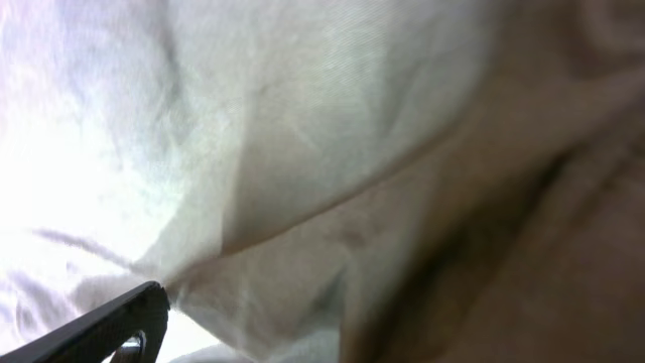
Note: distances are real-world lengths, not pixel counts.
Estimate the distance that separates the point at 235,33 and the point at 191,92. ~1.0 inches
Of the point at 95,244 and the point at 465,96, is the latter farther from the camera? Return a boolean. false
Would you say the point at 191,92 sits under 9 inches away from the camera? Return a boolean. true
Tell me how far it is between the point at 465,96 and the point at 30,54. ~6.4 inches
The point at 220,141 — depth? ~4.3 inches
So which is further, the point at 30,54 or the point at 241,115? the point at 30,54
